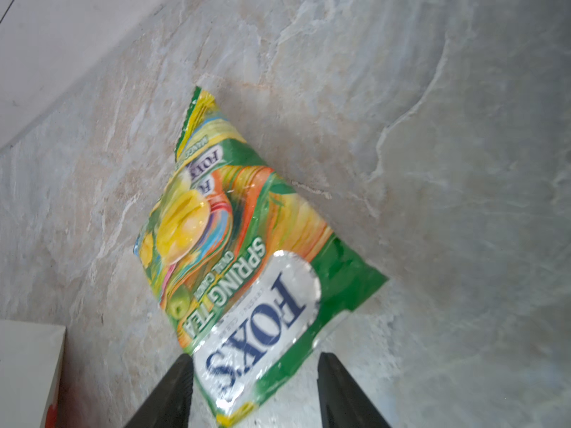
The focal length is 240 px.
Where along the depth axis is point column 533, row 150, counting from the camera, in cm?
11.7
how far apart point column 414, row 341 and point column 415, row 96
Report lengths in cm.
11.5
What's the camera's distance to the yellow-green packet at column 240, row 259, in cm?
12.5
